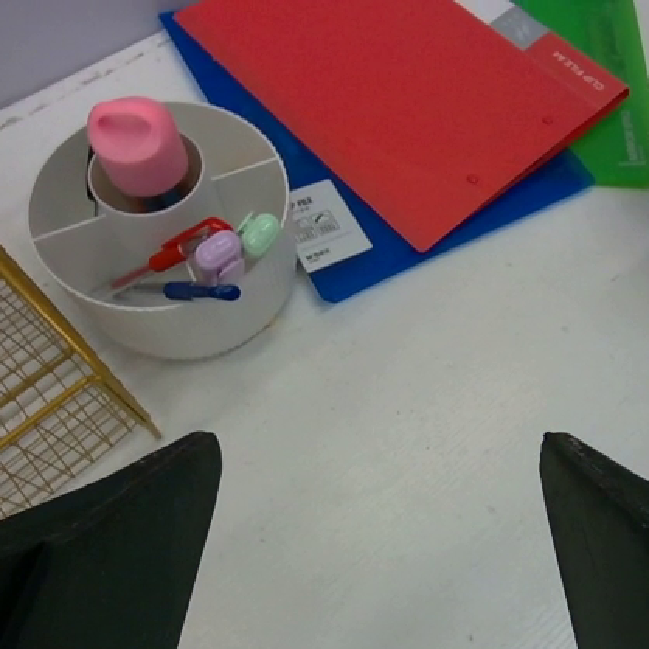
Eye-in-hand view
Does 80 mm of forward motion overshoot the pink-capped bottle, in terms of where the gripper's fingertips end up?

No.

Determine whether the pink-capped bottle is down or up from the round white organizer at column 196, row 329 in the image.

Up.

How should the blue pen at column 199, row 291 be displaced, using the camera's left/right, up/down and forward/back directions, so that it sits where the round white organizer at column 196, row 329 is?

Left: 20 mm, then down: 15 mm, then forward: 54 mm.

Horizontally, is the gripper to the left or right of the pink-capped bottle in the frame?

Right.

